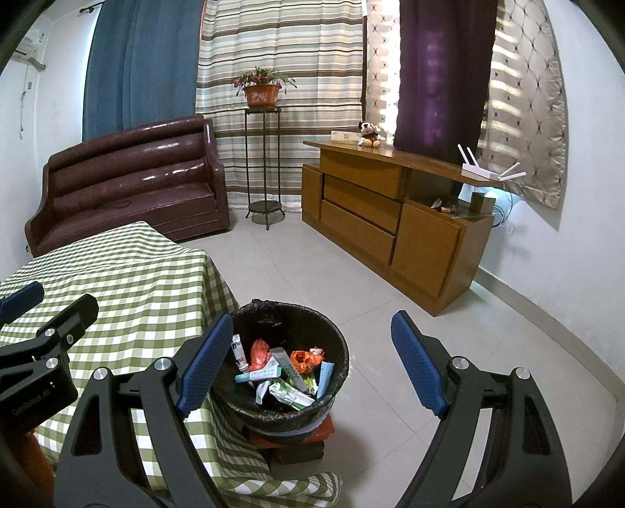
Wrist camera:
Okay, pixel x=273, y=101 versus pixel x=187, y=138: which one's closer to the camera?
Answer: Closer: pixel x=273, y=101
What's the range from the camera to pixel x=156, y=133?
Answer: Its depth is about 1.67 metres.
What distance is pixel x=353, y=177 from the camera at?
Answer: 1.29 metres.
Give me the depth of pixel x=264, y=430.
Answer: Around 0.28 metres.
